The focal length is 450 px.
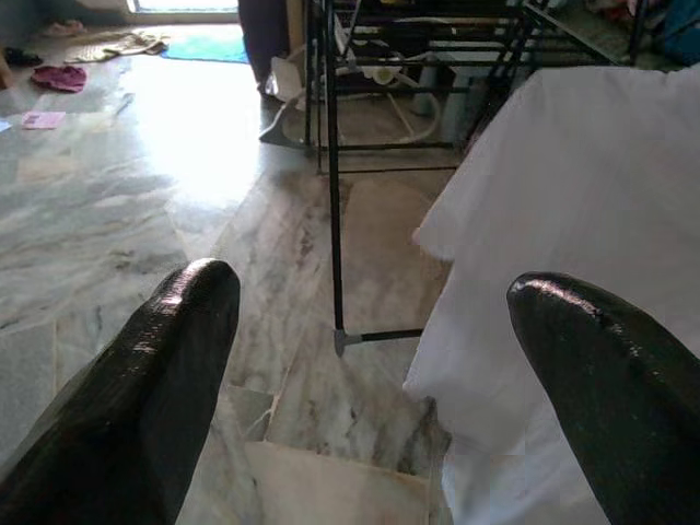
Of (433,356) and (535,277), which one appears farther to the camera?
(433,356)

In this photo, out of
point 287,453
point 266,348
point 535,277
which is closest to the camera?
point 535,277

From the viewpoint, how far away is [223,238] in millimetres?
1173

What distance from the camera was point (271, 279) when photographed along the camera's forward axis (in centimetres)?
108.3

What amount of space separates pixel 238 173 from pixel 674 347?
1.429m

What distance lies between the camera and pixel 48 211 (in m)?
1.189

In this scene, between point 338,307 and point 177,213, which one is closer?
point 338,307

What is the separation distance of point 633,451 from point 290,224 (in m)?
1.201

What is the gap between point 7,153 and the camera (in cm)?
136.6

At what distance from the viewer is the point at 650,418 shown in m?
0.063

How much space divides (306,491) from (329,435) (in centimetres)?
10.4

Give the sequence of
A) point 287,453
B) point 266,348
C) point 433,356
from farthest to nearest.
point 266,348, point 287,453, point 433,356

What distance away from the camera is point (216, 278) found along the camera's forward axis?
8.9 cm

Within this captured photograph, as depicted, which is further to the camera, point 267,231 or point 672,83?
point 267,231

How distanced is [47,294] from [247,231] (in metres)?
0.480

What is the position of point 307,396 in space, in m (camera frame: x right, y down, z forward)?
(-0.095, 0.268, 0.869)

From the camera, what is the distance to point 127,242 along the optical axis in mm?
1133

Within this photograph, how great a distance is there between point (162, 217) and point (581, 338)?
1283 mm

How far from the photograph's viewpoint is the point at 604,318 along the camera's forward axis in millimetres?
73

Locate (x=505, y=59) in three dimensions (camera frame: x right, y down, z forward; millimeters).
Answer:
(427, -575, 1271)

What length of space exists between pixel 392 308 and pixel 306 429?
0.338m

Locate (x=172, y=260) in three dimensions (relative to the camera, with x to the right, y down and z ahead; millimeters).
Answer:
(-458, 2, 1099)

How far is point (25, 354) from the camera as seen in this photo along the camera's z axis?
34.47 inches
